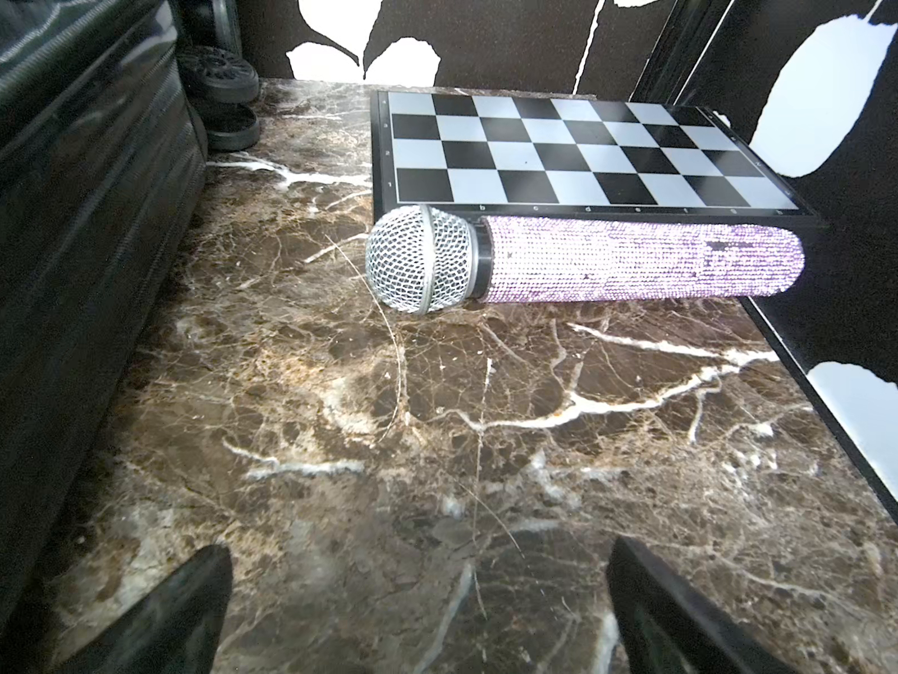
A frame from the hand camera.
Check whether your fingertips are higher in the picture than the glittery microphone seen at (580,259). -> No
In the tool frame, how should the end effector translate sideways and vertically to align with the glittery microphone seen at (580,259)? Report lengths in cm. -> Right: 8.1 centimeters, up: 3.9 centimeters
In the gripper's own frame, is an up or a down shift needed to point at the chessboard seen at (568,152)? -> Up
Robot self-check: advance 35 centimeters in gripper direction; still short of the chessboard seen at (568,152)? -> No
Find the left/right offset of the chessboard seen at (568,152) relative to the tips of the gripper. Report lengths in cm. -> Right: 10.2 centimeters
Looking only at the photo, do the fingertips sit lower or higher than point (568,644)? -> Higher
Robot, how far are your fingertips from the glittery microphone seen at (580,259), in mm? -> 153 millimeters
